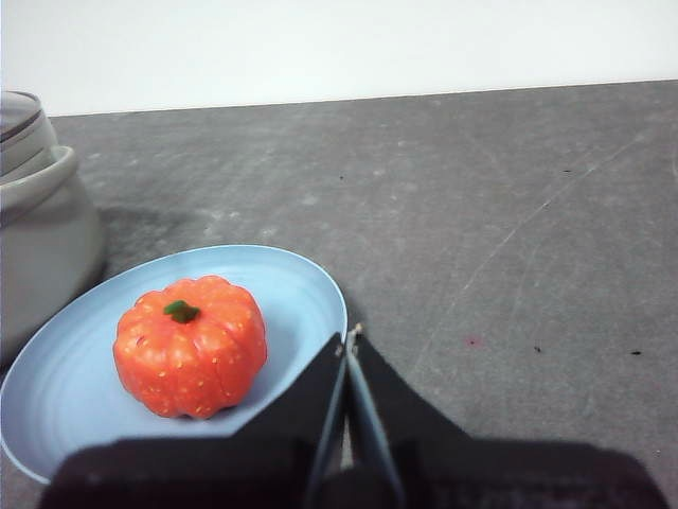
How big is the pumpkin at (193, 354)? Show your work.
Real size: about 7.8 cm
Edge pixels: (167, 285), (215, 412)
Size in pixels = sqrt((215 - 167)^2 + (412 - 285)^2) = 136 px
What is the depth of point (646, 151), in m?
0.477
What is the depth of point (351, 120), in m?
0.667
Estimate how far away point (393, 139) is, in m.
0.585
